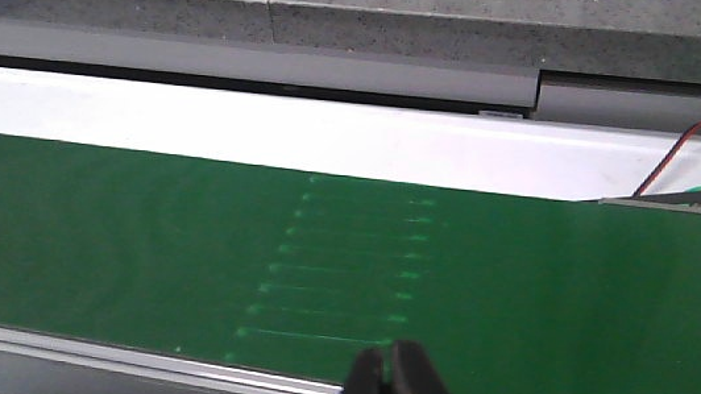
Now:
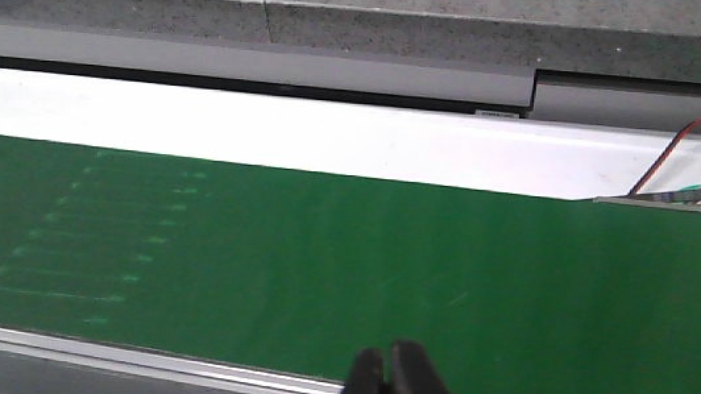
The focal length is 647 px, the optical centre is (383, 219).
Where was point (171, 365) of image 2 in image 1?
[169, 365]
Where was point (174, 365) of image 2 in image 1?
[171, 365]
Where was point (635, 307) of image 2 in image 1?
[641, 310]
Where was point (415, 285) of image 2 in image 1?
[419, 286]
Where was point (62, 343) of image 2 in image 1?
[59, 343]
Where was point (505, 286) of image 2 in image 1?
[509, 288]
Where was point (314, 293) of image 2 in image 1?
[317, 294]
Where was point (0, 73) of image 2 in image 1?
[3, 72]
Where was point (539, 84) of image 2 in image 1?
[543, 85]
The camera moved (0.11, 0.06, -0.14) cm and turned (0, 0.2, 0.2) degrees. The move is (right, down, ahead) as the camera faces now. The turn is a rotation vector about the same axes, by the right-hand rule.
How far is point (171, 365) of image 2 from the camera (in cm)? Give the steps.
In image 1: (169, 365)
Lens distortion: small
Corrected for the turn = (169, 365) rotated by (0, -0.2, -0.2) degrees = (167, 366)
Shift in x = 167 - 171 = -4 px, too small to triangulate
Estimated depth ≈ 31.8 cm
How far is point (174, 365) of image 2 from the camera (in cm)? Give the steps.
In image 1: (171, 365)
Lens distortion: small
Corrected for the turn = (171, 365) rotated by (0, -0.2, -0.2) degrees = (169, 366)
Shift in x = 169 - 174 = -5 px, too small to triangulate
Estimated depth ≈ 31.8 cm
